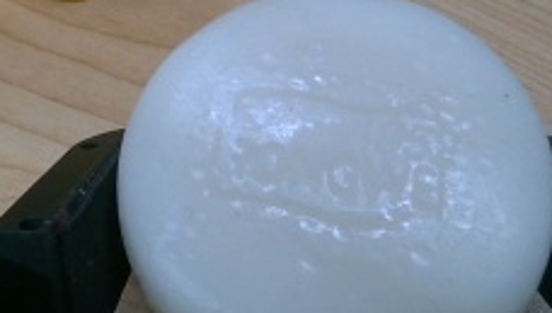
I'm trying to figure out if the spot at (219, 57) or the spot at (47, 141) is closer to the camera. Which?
the spot at (219, 57)
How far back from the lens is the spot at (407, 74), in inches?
~2.9 inches
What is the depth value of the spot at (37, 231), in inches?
~2.6 inches
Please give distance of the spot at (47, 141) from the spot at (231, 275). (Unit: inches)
~2.7 inches
